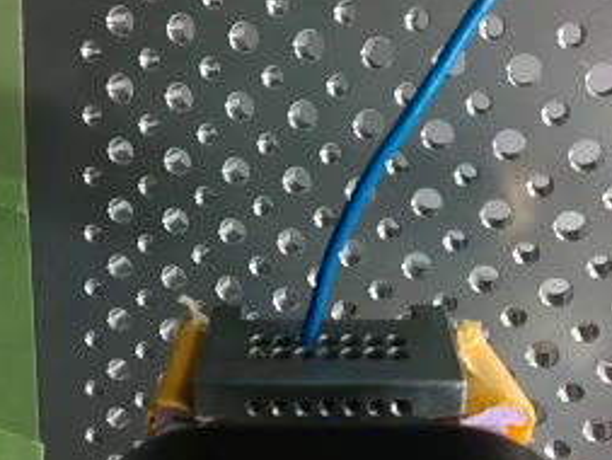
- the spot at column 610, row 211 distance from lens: 19.8cm
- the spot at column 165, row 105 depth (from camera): 22.7cm
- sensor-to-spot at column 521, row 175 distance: 20.2cm
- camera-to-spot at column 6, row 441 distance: 28.8cm
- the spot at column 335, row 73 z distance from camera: 20.9cm
